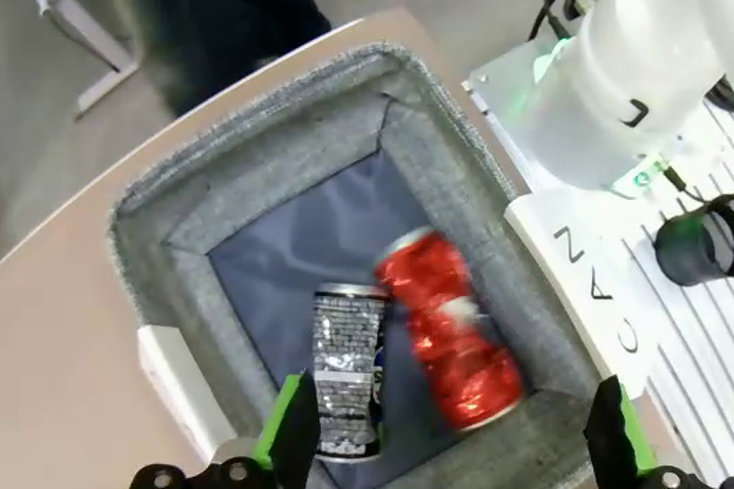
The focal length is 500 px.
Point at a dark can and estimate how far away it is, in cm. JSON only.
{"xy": [349, 310], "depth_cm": 31.0}
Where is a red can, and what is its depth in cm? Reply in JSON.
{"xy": [474, 376], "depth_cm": 29.7}
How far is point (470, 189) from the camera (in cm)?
34.2
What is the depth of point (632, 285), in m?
0.508
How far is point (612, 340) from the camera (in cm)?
26.7
